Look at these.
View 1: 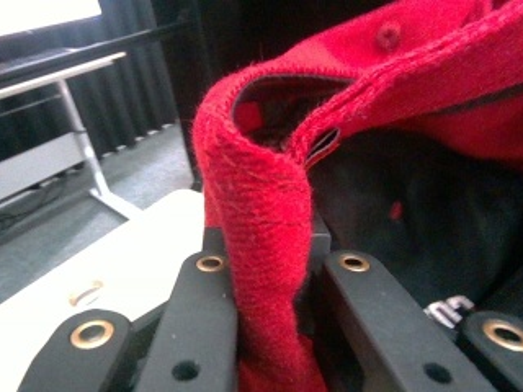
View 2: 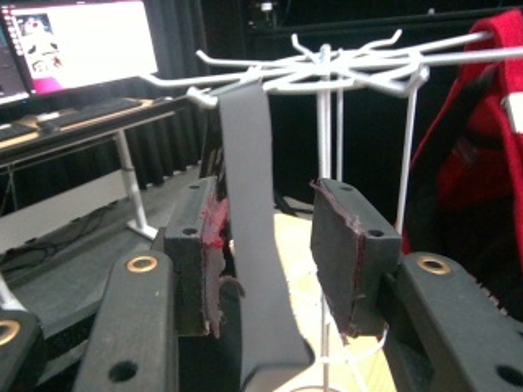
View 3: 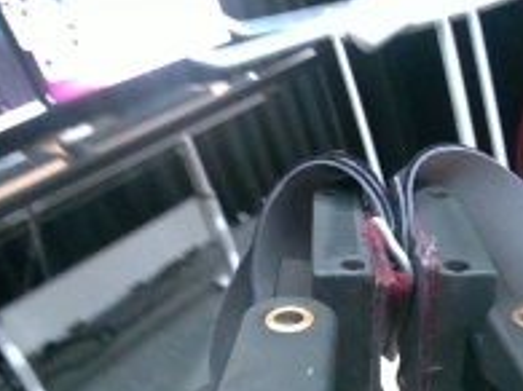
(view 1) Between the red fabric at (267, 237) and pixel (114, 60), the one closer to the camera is the red fabric at (267, 237).
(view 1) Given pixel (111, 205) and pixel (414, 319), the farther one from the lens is pixel (111, 205).
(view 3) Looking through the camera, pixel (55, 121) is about 1.83 meters away.
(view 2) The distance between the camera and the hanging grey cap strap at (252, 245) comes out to 0.15 meters.
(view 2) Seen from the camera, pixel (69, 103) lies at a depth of 1.71 meters.
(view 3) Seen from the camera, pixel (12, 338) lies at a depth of 1.71 meters.
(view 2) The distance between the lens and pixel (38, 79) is 1.41 meters.
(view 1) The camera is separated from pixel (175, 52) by 1.37 meters.
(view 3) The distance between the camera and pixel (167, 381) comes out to 1.80 meters.
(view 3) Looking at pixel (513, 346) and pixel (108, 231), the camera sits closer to pixel (513, 346).
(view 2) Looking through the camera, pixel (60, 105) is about 1.67 meters away.
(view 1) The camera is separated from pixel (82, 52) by 1.05 meters.
